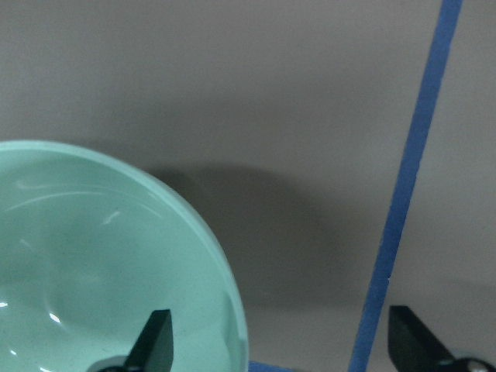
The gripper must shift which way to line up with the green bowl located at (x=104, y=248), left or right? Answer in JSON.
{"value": "left"}

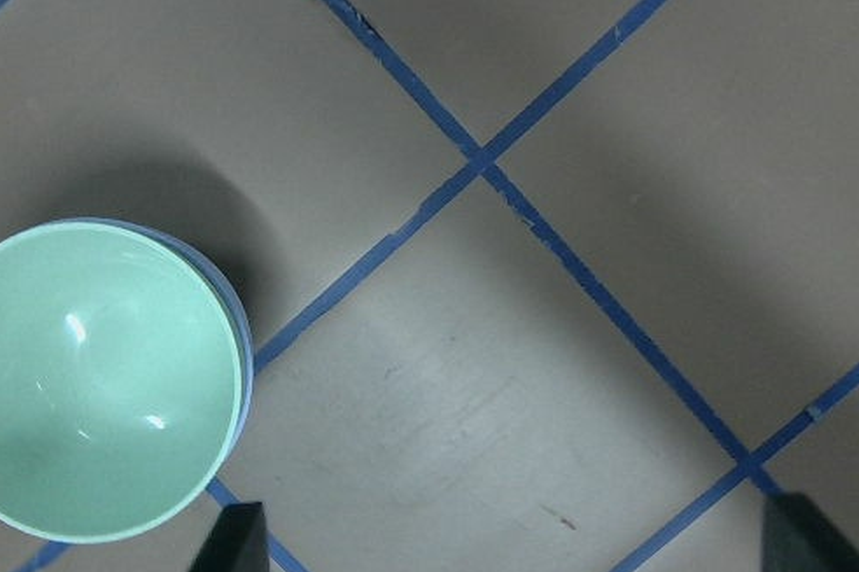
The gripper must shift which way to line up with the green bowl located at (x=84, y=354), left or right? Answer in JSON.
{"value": "left"}

